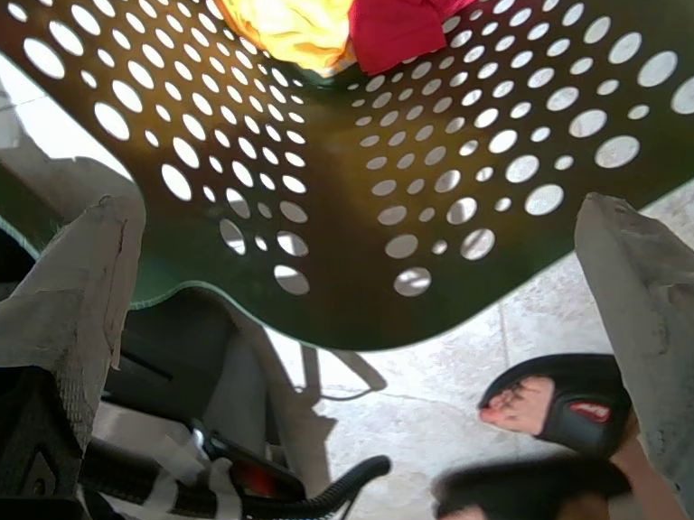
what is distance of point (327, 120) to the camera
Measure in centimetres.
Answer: Maybe 44.7cm.
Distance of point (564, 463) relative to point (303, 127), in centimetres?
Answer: About 61.3cm apart.
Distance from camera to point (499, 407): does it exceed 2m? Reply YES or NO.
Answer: NO.
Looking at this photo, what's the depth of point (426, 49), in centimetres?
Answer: I'd say 43.2cm.
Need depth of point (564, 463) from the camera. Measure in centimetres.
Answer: About 80.3cm from the camera.
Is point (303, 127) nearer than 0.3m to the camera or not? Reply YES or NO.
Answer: NO.
